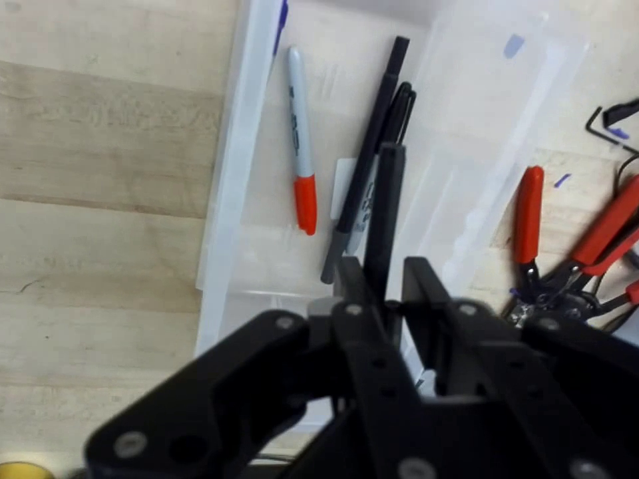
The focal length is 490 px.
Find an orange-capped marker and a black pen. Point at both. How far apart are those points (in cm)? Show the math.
Orange-capped marker: at (299, 126), depth ≈ 32.5 cm
Black pen: at (387, 205), depth ≈ 15.7 cm
Offset in the image plane ≈ 7.1 cm
Depth offset = 32.5 − 15.7 = 16.8 cm
Distance = √(offset in the image plane² + depth offset²) = √(7.1² + 16.8²) = 18.2 cm
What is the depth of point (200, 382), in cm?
9.7
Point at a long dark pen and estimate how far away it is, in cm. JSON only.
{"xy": [365, 160], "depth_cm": 34.6}
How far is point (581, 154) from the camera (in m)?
0.385
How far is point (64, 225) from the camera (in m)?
0.350
